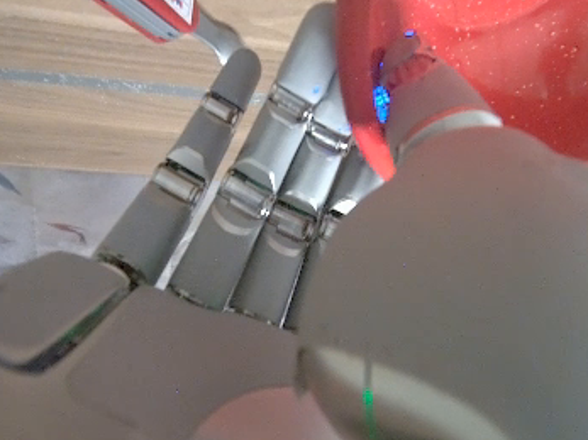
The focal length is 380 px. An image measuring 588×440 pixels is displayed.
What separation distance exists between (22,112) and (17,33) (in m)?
0.138

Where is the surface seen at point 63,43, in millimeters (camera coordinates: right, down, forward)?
(-172, -122, 270)

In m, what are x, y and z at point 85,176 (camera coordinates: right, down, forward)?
(-0.313, -0.059, 0.542)

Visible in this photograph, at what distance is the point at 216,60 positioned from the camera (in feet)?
0.965

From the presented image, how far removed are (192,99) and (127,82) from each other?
5.7 cm

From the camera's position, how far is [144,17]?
0.204 metres

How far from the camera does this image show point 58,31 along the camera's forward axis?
258mm

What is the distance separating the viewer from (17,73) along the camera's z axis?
11.94 inches

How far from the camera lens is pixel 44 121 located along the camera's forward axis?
38.7 cm

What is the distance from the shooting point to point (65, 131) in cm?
40.8

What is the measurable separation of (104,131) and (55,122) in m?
0.049

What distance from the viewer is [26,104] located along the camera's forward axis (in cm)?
35.2

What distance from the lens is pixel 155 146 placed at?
45.4cm

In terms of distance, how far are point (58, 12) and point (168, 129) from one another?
17.1cm

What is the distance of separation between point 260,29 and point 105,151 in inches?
11.90

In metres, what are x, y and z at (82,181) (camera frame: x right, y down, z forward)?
(-0.316, -0.052, 0.539)

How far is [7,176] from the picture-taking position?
0.516 m
